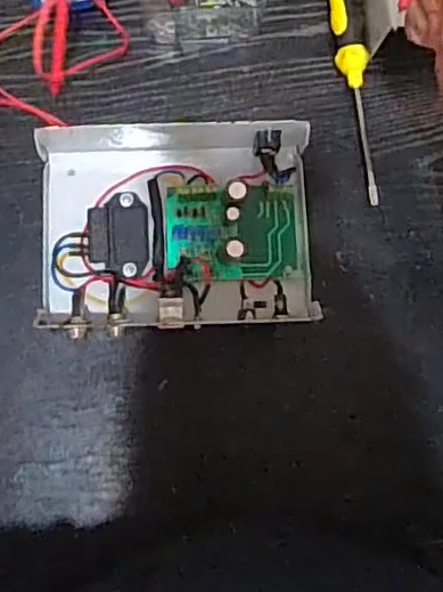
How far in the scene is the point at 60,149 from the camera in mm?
530

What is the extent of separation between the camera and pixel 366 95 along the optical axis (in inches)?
21.92

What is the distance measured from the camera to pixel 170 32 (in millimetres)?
550

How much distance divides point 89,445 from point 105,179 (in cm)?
20.6

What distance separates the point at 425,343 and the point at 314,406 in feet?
0.325

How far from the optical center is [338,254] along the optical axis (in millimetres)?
548

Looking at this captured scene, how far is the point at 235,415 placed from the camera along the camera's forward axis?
53.0 cm

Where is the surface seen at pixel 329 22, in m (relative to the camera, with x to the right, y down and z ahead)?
(0.090, -0.227, 0.554)

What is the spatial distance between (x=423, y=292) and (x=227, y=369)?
0.166 metres

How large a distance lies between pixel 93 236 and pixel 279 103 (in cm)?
19.1

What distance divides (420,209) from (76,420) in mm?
318

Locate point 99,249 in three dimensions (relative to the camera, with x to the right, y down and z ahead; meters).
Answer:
(-0.093, -0.036, 0.512)

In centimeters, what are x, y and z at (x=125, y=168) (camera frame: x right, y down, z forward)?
(-7.7, -10.3, 54.0)

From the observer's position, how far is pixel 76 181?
0.531 meters

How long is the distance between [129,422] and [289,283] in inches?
6.35

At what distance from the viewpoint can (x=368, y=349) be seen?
538 mm

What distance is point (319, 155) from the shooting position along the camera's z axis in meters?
0.551

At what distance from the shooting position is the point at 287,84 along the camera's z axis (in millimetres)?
558
